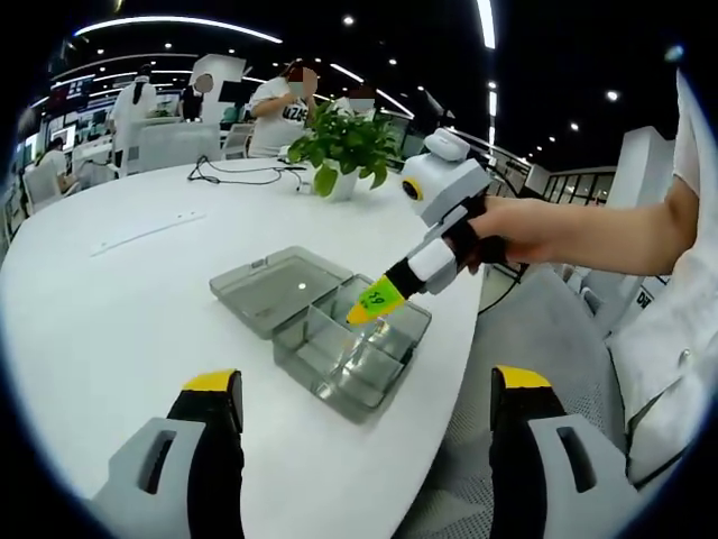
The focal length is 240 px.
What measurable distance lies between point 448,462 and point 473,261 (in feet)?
0.711

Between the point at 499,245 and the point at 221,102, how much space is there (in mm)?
4144

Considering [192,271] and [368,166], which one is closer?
[192,271]

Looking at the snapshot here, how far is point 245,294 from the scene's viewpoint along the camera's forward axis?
25.4cm

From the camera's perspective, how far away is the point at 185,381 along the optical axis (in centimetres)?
16.1

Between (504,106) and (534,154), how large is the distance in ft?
5.655

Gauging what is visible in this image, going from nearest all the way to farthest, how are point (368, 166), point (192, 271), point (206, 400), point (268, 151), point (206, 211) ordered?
1. point (206, 400)
2. point (192, 271)
3. point (206, 211)
4. point (368, 166)
5. point (268, 151)

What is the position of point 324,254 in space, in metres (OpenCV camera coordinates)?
(-0.073, -0.026, 0.437)

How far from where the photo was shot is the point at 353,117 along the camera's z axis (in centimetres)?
63.4

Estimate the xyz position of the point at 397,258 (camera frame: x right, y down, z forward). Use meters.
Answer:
(0.072, -0.021, 0.505)

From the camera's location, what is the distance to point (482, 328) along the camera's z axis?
0.361m

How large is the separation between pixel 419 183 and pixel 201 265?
1.069ft

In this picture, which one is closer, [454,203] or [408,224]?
[454,203]

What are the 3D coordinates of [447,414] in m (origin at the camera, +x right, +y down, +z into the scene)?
(0.092, 0.163, 0.216)

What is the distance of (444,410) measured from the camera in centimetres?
22.1

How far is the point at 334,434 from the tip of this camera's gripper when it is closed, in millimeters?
112

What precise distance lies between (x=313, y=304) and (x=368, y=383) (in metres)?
0.105

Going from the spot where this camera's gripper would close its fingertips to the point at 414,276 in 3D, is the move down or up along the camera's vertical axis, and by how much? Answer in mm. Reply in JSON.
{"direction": "up", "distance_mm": 52}

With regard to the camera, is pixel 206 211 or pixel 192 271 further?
pixel 206 211

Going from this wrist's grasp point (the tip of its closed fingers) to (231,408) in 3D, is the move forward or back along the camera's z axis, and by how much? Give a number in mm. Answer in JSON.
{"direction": "back", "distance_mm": 49}

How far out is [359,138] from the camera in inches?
23.70

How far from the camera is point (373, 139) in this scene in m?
0.622

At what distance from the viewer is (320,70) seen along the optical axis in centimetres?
366.6

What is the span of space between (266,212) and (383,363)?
1.437 ft

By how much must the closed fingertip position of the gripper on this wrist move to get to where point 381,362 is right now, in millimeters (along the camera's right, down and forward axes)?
(17, 51, 147)

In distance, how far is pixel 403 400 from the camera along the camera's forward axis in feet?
0.735

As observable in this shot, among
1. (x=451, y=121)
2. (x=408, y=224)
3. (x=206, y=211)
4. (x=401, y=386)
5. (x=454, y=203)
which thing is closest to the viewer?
(x=454, y=203)
